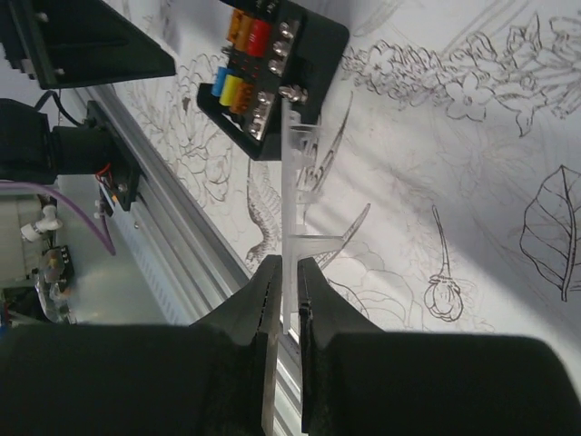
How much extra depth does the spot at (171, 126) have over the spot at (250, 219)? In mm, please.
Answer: 85
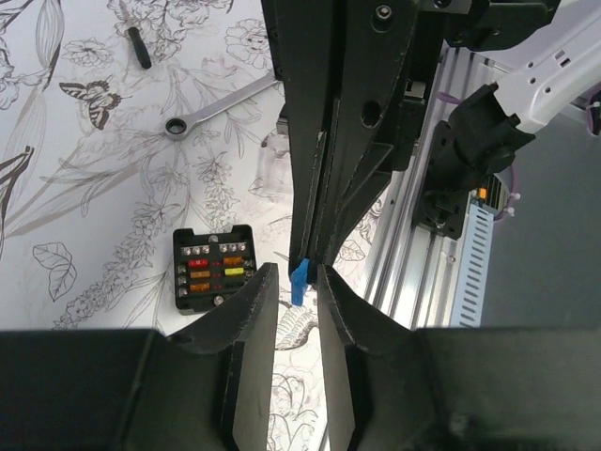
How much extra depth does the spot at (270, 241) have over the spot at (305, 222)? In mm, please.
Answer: 289
